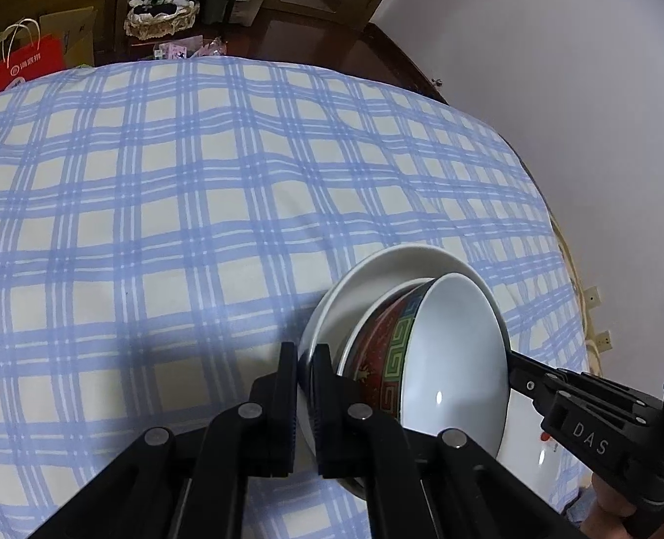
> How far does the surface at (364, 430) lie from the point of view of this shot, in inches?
approx. 2.8 inches
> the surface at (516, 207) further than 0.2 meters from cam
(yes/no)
yes
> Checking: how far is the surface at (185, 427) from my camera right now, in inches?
approx. 5.5 inches
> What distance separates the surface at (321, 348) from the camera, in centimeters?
approx. 11.4 centimeters
